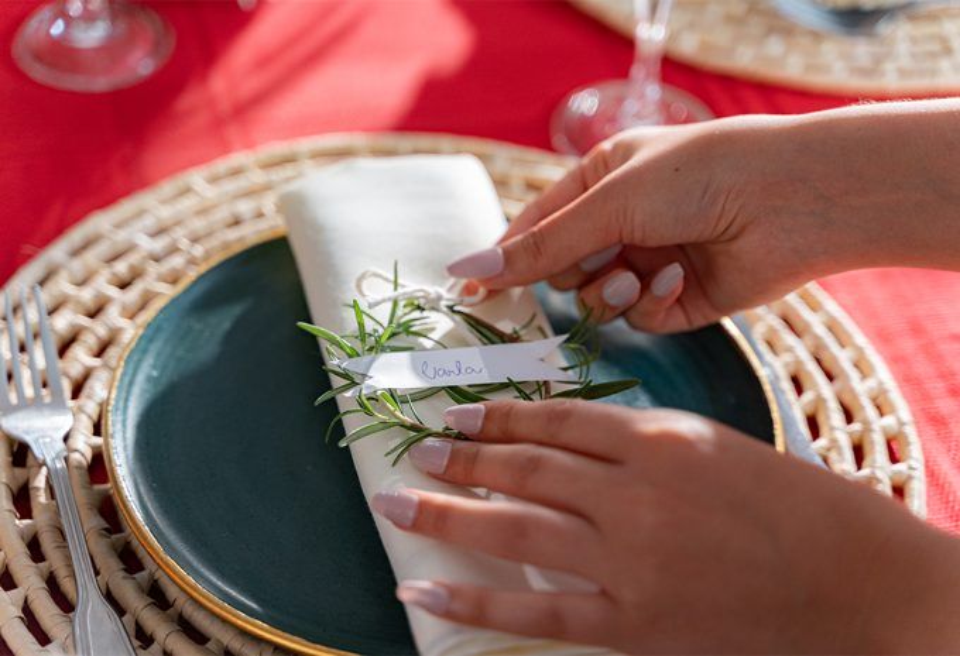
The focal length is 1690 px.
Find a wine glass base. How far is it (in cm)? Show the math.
Position in the image: (607, 114)
Edge pixels: (551, 124), (705, 105)
Size in pixels = √((705 − 551)² + (124 − 105)²) = 155 px
Actual size ≈ 7.9 cm
Distance from the camera = focal length × actual size / size in pixels = 1690 × 7.9 / 155 = 86.1 cm
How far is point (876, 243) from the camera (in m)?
0.686
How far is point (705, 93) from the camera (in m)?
0.878
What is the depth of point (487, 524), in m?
0.555
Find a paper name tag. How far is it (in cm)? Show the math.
Position in the image: (458, 367)
Edge pixels: (348, 370), (573, 375)
Size in pixels = √((573 − 348)² + (375 − 370)²) = 225 px
Actual size ≈ 8.4 cm
Distance from the camera = focal length × actual size / size in pixels = 1690 × 8.4 / 225 = 63.1 cm
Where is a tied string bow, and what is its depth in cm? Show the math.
Position in the image: (422, 295)
Edge pixels: (355, 282), (482, 301)
Size in pixels = √((482 − 355)² + (301 − 282)²) = 128 px
Actual size ≈ 5.0 cm
Distance from the camera = focal length × actual size / size in pixels = 1690 × 5.0 / 128 = 66.0 cm
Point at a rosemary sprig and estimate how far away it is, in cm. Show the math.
Position in the image: (418, 329)
Edge pixels: (328, 371), (636, 380)
Size in pixels = √((636 − 328)² + (380 − 371)²) = 308 px
Actual size ≈ 11.6 cm
Distance from the camera = focal length × actual size / size in pixels = 1690 × 11.6 / 308 = 63.6 cm
